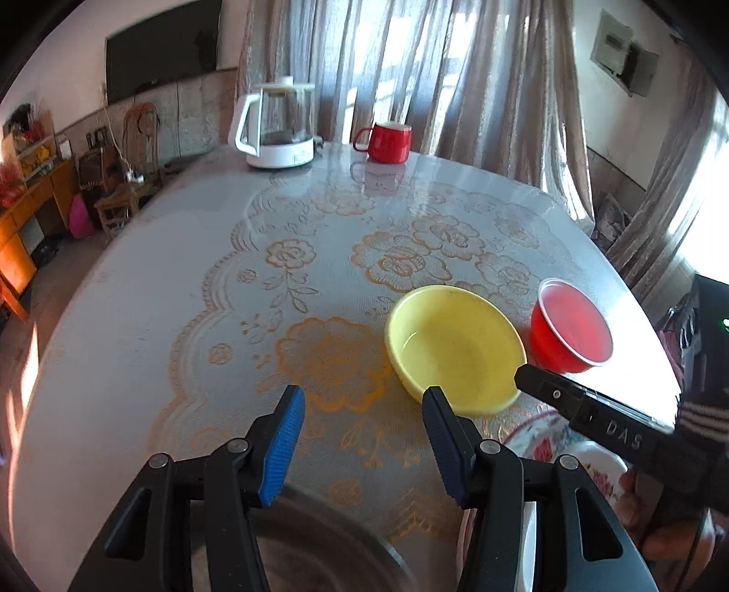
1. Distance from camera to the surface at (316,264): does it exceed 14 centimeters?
yes
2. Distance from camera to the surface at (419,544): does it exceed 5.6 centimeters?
yes
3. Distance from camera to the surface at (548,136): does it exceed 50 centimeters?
yes
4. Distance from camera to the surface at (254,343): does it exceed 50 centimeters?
no
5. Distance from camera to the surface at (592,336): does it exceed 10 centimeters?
yes
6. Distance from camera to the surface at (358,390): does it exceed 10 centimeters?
yes
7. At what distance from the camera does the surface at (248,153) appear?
From where the picture was taken, the surface at (248,153) is about 40.1 centimeters away.
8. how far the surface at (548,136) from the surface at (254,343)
The estimated distance from the surface at (254,343) to the surface at (548,136) is 187.9 centimeters.
